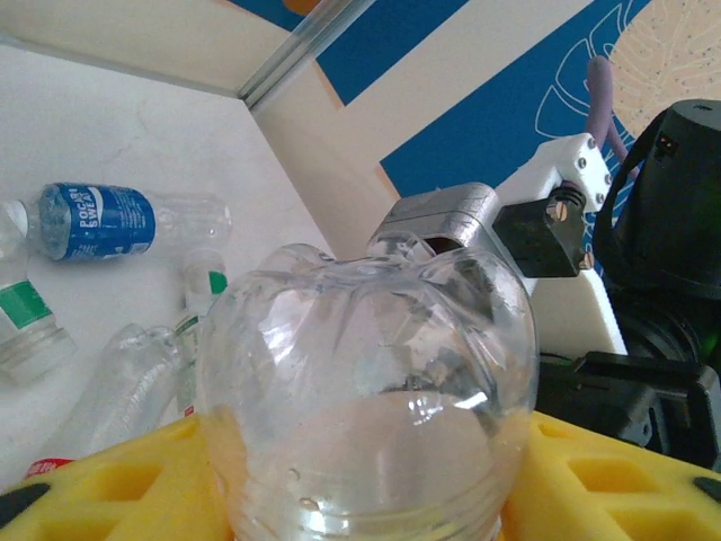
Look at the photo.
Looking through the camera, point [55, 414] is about 0.311m away.
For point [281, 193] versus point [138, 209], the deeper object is point [281, 193].
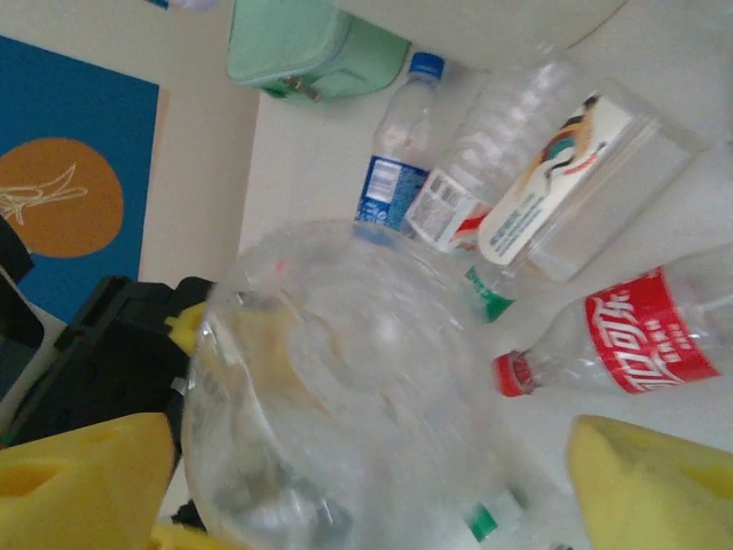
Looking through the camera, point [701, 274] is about 0.218m away.
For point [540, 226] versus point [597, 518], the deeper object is point [540, 226].
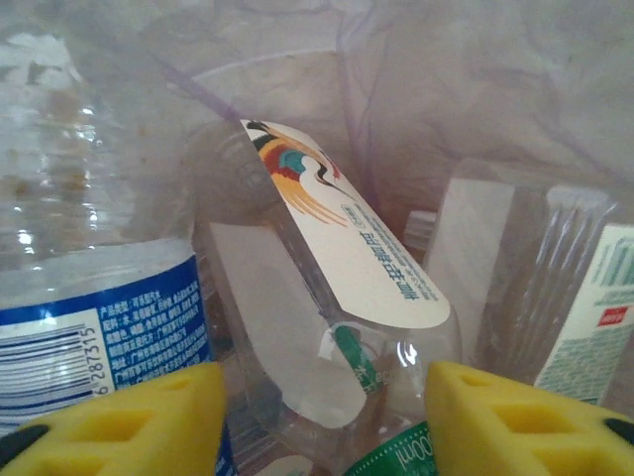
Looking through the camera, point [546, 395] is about 0.072m away.
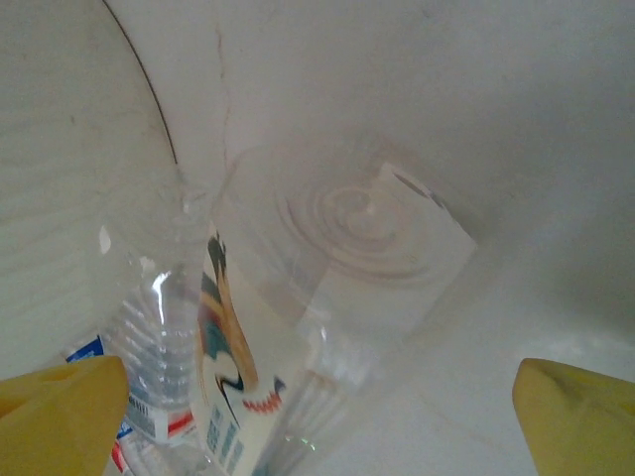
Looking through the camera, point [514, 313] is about 0.112m away.
